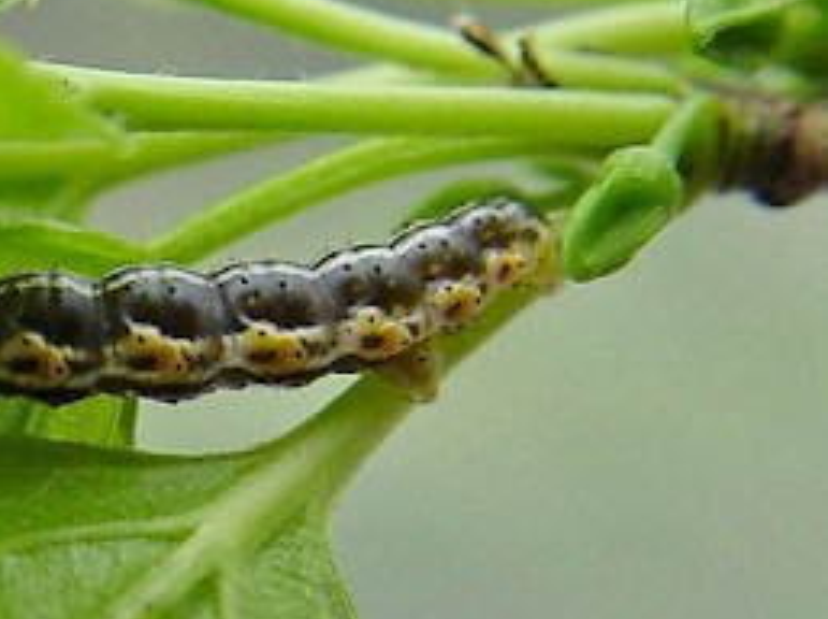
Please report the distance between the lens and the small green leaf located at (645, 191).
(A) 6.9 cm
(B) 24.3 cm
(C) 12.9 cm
A
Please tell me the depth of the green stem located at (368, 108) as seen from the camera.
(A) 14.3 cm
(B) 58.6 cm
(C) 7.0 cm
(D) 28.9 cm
C
